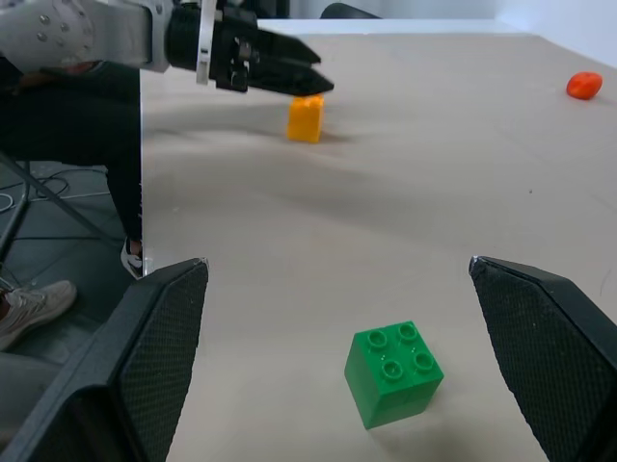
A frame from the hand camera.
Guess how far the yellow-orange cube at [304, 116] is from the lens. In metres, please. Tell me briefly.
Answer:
The yellow-orange cube at [304, 116] sits 0.360 m from the camera.
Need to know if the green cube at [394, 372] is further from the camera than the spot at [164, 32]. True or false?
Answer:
false
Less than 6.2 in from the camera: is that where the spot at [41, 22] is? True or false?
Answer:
false
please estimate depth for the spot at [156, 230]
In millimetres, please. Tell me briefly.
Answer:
The distance from the camera to the spot at [156, 230] is 273 mm.
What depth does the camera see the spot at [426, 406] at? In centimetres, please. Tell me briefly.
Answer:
The spot at [426, 406] lies at roughly 18.0 cm from the camera.
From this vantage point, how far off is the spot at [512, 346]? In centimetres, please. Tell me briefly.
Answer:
The distance between the lens and the spot at [512, 346] is 8.3 cm.
